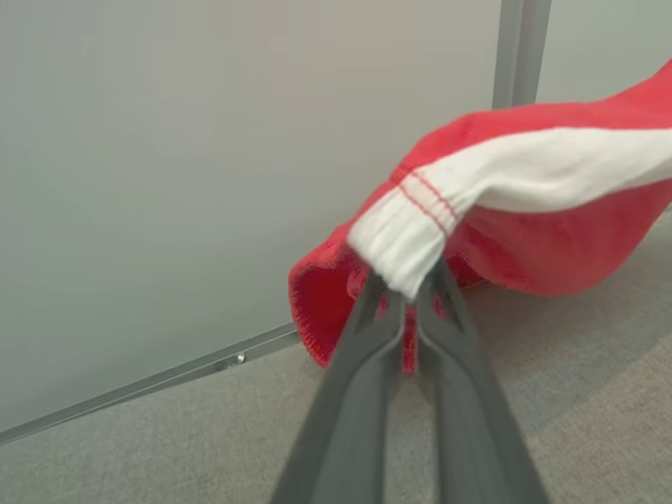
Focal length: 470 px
Q1. Camera-to-pixel x=129, y=14 range? Roughly is fine. Use a full sentence.
A1. From the lens, pixel x=129, y=14 is about 0.32 meters away.

Q2. hey which is further back, pixel x=263, y=137 or pixel x=127, y=53
Use a full sentence.
A2. In this photo, of pixel x=263, y=137 and pixel x=127, y=53, the more distant one is pixel x=263, y=137.

Q3. Is pixel x=326, y=165 farther from the camera than pixel x=138, y=11? Answer yes or no.
A3. Yes.

Q4. how far past pixel x=142, y=21 is pixel x=90, y=290, depth-wise
Roughly is fine. Use a full sentence.
A4. The front-to-back separation from pixel x=142, y=21 back to pixel x=90, y=290 is 0.11 meters.

Q5. distance from pixel x=127, y=53 to pixel x=90, y=290? Roughly is fine. Use a full sentence.
A5. Pixel x=90, y=290 lies at a distance from pixel x=127, y=53 of about 0.21 meters.

